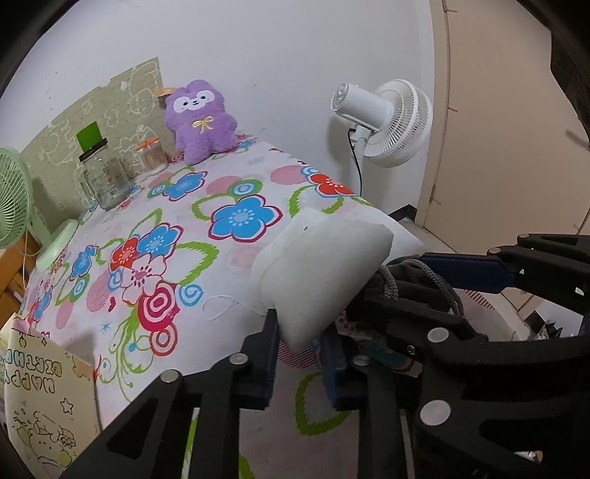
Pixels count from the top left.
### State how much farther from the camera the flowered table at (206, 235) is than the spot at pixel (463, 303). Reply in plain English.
The flowered table at (206, 235) is 9.0 centimeters farther back.

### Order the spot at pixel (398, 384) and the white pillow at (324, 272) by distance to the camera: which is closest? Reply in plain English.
Closer: the spot at pixel (398, 384)

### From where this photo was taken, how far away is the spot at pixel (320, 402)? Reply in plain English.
Its depth is about 11.4 centimeters.

